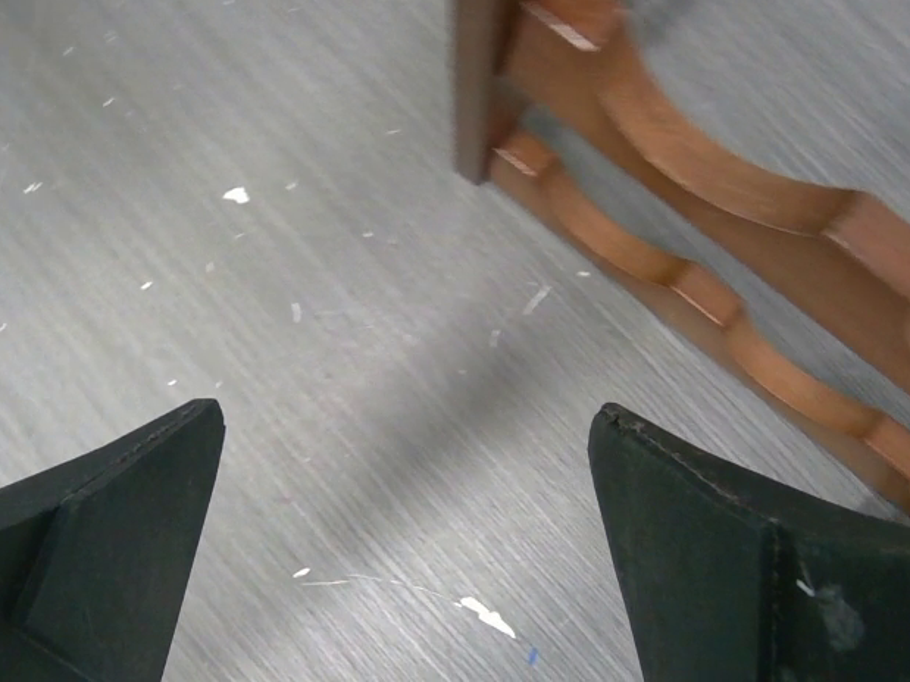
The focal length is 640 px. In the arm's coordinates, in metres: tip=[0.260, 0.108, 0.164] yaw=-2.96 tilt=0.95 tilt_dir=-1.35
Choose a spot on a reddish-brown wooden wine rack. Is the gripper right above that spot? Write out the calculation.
Reddish-brown wooden wine rack: pixel (891, 257)
Spot straight below the gripper: (420, 398)
Error right in the image ≈ 0.112 m
Error up in the image ≈ 0.035 m
Image right, in the arm's axes = (cos(yaw), sin(yaw)) = (cos(-2.96), sin(-2.96)) = (-0.984, -0.181)
Image up, in the arm's axes = (-sin(yaw), cos(yaw)) = (0.181, -0.984)
Move = error right * image right + error up * image up = 0.112 * (-0.984, -0.181) + 0.035 * (0.181, -0.984) = (-0.104, -0.055) m
Goal = tip + move = (0.260, 0.108) + (-0.104, -0.055) = (0.156, 0.053) m
Distance to move = sqrt((-0.104)^2 + (-0.055)^2) = 0.118 m
Lined up (within 0.02 m)? 0.118 >= 0.02, so no
